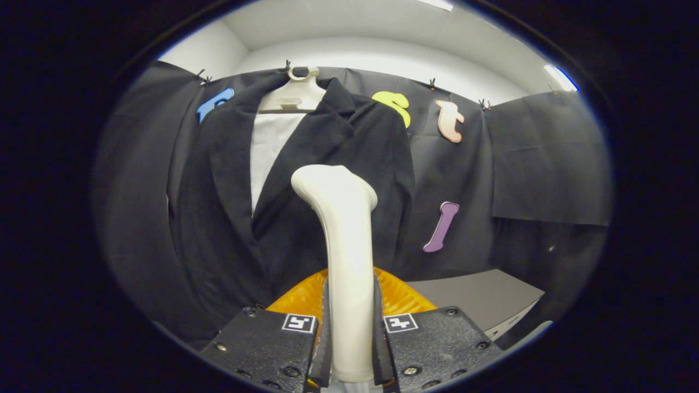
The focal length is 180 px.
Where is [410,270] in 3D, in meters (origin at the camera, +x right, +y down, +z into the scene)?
(0.282, 0.414, 0.789)

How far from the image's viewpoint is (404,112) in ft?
2.364

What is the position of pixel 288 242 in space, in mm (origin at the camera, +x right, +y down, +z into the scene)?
(-84, 63, 206)

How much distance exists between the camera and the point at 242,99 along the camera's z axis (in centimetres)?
19.9

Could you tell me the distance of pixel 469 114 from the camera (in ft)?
2.445

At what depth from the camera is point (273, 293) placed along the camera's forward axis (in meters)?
0.192

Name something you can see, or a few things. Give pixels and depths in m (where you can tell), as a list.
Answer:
- dark jacket (288, 205): 0.213 m
- white shirt (270, 147): 0.222 m
- white garment steamer (345, 256): 0.110 m
- white hanger (295, 93)

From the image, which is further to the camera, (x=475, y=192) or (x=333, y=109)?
(x=475, y=192)

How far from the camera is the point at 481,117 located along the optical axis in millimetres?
752

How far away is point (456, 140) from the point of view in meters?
0.735

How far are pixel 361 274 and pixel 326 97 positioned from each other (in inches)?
11.12

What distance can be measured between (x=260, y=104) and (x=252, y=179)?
16.7cm

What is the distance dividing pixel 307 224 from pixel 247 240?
0.086m

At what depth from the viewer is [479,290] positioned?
0.352 m

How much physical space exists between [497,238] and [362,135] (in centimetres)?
99.4

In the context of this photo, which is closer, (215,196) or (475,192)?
(215,196)

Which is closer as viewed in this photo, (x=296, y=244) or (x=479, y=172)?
(x=296, y=244)

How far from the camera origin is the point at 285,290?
200 mm
